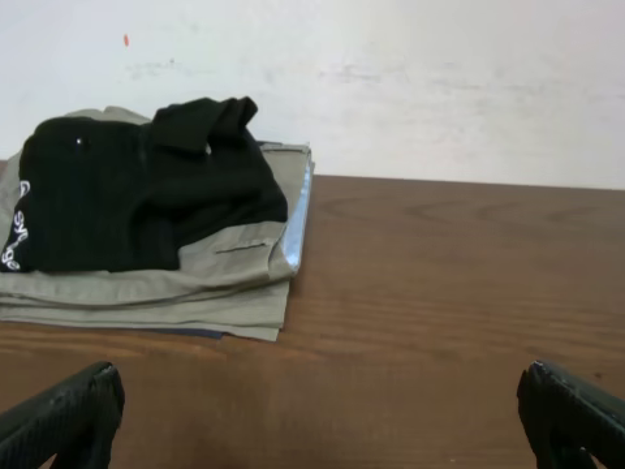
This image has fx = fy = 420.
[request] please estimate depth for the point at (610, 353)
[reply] around 0.343 m
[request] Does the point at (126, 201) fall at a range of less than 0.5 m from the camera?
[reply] yes
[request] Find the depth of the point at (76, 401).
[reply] around 0.079 m
